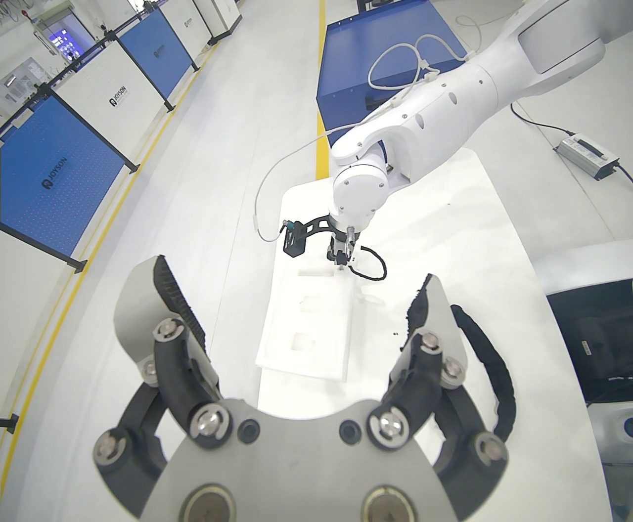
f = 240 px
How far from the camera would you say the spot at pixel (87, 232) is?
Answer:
Relative to the camera, the spot at pixel (87, 232) sits at a depth of 244.7 cm.
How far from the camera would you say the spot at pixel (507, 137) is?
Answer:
Relative to the camera, the spot at pixel (507, 137) sits at a depth of 135.0 cm.
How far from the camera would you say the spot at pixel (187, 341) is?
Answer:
Relative to the camera, the spot at pixel (187, 341) sits at a depth of 8.2 cm.
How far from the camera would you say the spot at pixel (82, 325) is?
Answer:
Relative to the camera, the spot at pixel (82, 325) sits at a depth of 181.0 cm.
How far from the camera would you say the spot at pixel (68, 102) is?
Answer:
Relative to the camera, the spot at pixel (68, 102) sits at a depth of 229.6 cm.
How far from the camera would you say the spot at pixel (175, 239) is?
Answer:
Relative to the camera, the spot at pixel (175, 239) sits at a depth of 194.2 cm.
